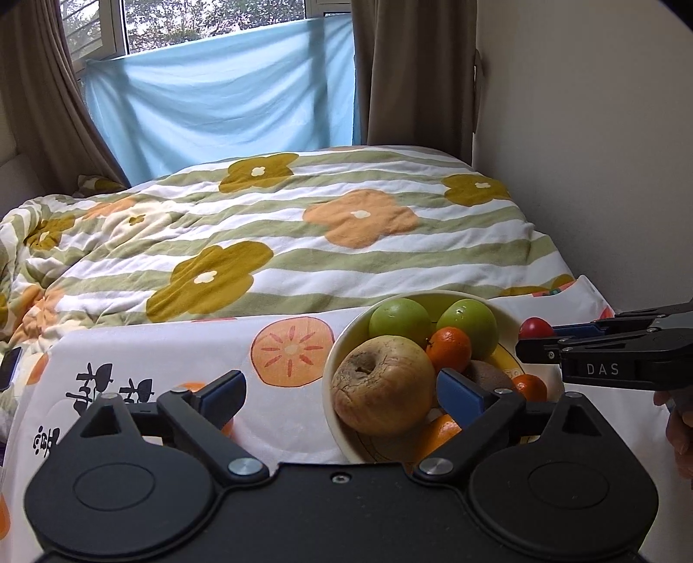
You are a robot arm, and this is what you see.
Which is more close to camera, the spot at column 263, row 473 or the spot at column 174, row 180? The spot at column 263, row 473 is closest.
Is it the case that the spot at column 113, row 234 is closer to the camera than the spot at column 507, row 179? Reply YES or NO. YES
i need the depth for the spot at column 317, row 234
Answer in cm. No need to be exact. Around 75 cm.
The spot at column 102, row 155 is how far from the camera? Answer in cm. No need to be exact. About 115 cm.
